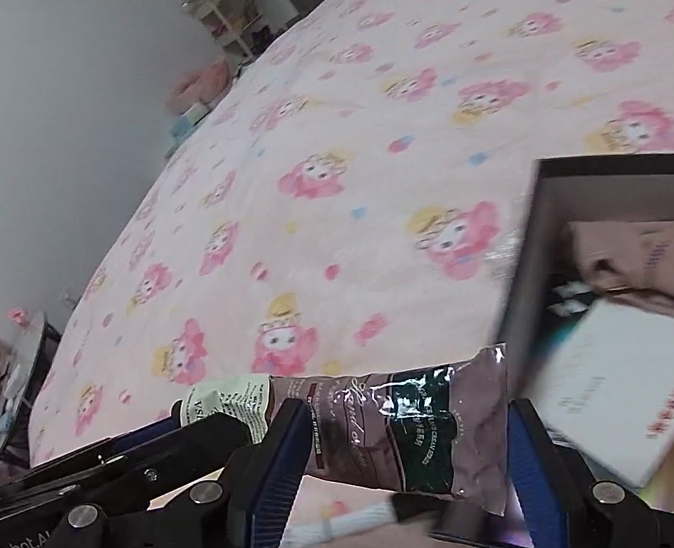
the surface at (350, 115) range from camera:
60.4 cm
depth excess of the white watch strap at (332, 529) over the white booklet at (617, 390):
8.4 cm
spatial distance the white watch strap at (332, 529) to the surface at (182, 176):
77.4 cm
closer to viewer the surface at (412, 68) vs the surface at (231, 7):
The surface at (412, 68)
front-most of the surface at (453, 68), the surface at (182, 176):
The surface at (453, 68)
the surface at (168, 515) z-depth:
7.0 cm
the surface at (116, 379) depth value:
55.7 cm
measured distance the surface at (168, 515) to the white booklet at (617, 390):
23.4 cm
